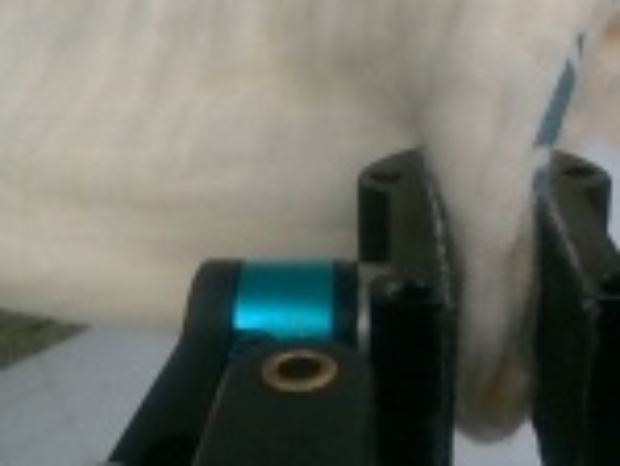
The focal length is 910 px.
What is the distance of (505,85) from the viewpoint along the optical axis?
90 mm

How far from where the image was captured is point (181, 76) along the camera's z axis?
0.418 ft

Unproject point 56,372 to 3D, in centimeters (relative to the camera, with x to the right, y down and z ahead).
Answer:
(-9.2, 5.1, 34.3)

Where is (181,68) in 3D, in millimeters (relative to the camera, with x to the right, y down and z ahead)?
(-18, -23, 128)

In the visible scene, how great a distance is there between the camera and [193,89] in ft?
0.41

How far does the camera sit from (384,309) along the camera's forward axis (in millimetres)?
73

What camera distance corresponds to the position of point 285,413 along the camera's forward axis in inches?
2.44

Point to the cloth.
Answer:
(18, 89)

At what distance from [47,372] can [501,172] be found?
28.5 cm

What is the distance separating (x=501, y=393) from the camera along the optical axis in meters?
0.09

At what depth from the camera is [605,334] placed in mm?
73

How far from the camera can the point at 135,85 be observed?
130 millimetres
